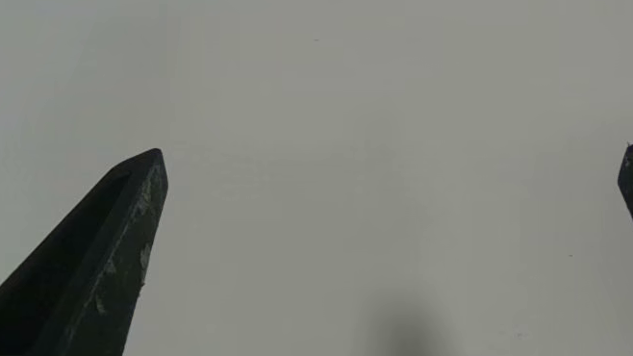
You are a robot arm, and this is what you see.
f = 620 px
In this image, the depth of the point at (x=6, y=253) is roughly 280 mm.
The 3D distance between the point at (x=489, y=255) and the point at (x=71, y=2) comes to 333 mm.
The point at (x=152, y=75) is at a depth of 362 mm.
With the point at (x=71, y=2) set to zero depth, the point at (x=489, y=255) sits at -175 mm.
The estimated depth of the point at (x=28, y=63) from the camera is 382 mm.
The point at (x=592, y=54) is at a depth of 338 mm.
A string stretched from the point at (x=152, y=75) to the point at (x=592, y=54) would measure 249 mm.
